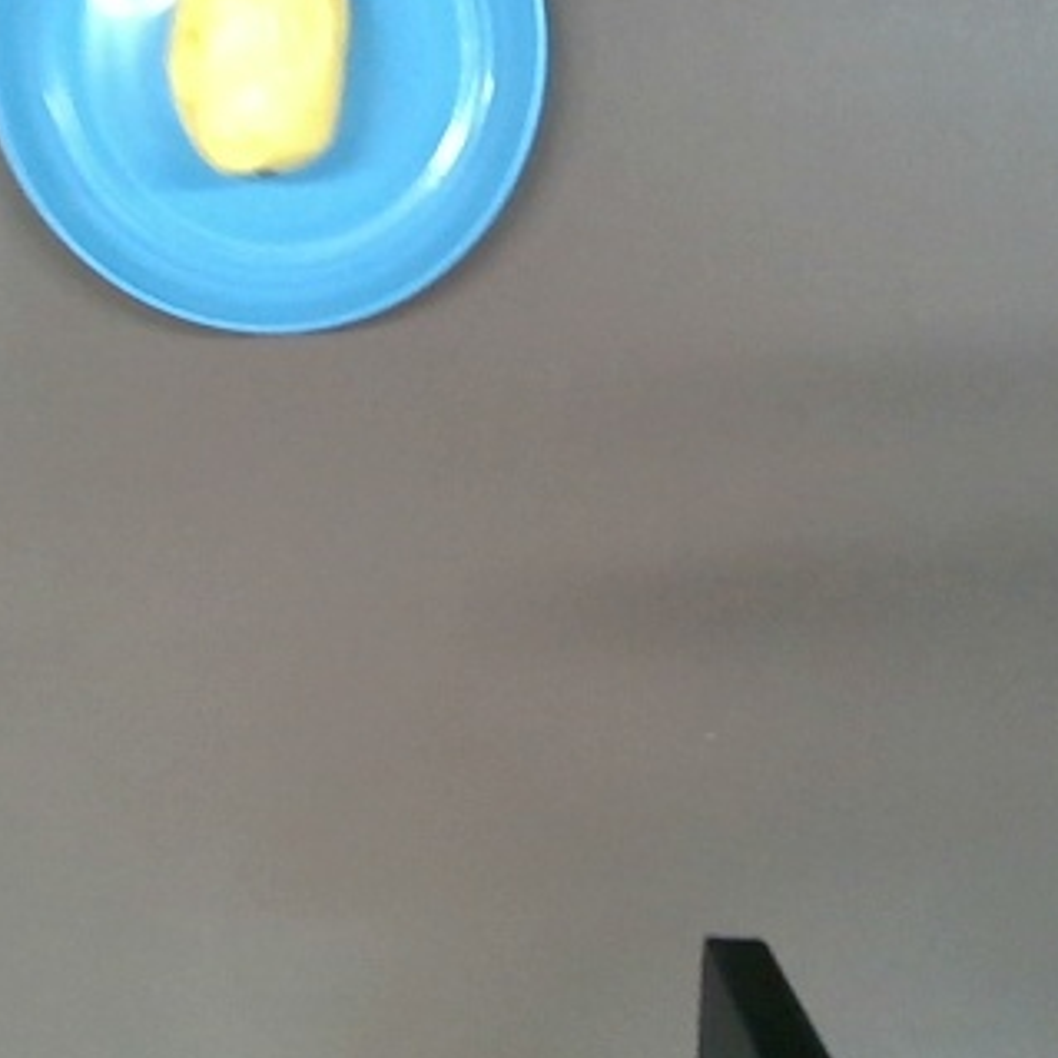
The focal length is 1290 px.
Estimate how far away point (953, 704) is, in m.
0.552
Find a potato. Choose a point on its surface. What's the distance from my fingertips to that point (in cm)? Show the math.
Where the fingertips would meet: at (335, 966), depth ≈ 16.4 cm
Potato: at (257, 34), depth ≈ 41.9 cm
Ahead = object depth - fingertip depth = 41.9 - 16.4 = 25.5 cm
Right of the fingertips ≈ -4.2 cm
Down from the fingertips ≈ -21.2 cm
Total distance = √(ahead² + right² + down²) = √(25.5² + (-4.2)² + (-21.2)²) = 33.4 cm
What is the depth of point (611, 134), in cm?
48.4
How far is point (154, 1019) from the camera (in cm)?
58.1
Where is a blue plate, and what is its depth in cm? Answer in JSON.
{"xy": [442, 127], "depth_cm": 47.3}
